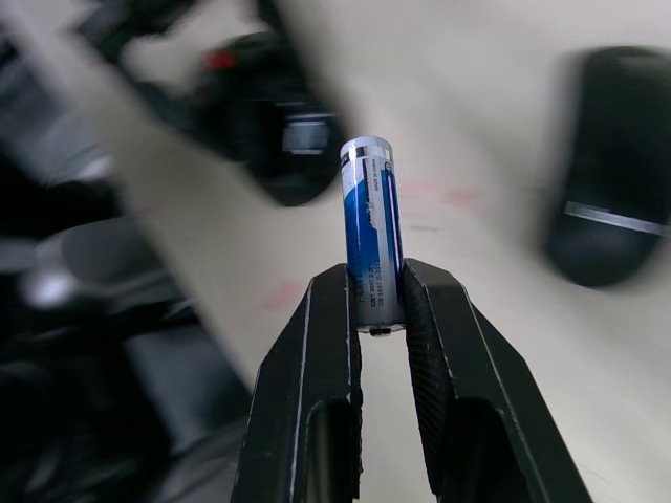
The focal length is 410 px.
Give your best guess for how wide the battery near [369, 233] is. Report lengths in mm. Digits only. 13
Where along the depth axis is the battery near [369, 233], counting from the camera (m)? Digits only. 0.097
